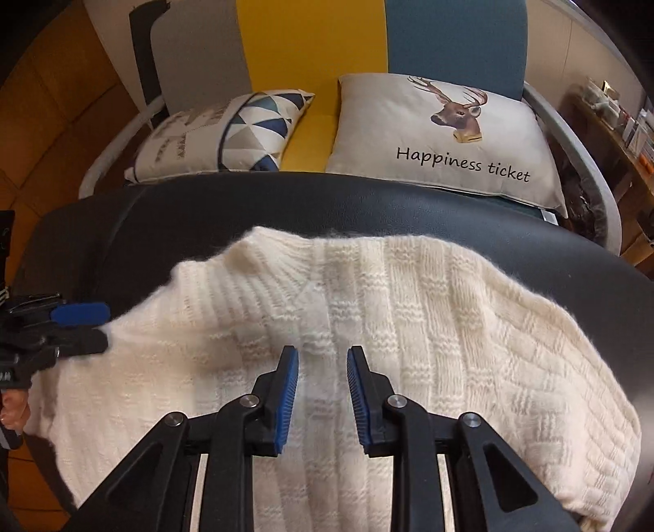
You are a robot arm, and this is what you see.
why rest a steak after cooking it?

So it keeps more of its juices

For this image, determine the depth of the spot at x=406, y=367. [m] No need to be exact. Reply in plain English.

The spot at x=406, y=367 has a depth from the camera of 0.13 m.

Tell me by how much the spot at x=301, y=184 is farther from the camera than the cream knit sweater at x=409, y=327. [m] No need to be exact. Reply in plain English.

Subtracting the depth of the cream knit sweater at x=409, y=327 from that of the spot at x=301, y=184 gives 0.08 m.

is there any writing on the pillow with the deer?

Yes, it has printed words on it.

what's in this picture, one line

A gripper's view of a cream knit laid out on a black padded surface, with two pillows on a colour-panelled seat behind.

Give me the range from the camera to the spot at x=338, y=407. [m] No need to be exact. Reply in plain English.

Looking through the camera, the spot at x=338, y=407 is about 0.12 m away.

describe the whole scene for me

A cream knit garment is spread over a black padded surface, with the black and blue gripper jaws in front of it. Behind it is a seat with grey, yellow and blue panels holding two printed pillows. Another black and blue gripper shows at the left edge, and there's a cluttered wooden surface at the right.

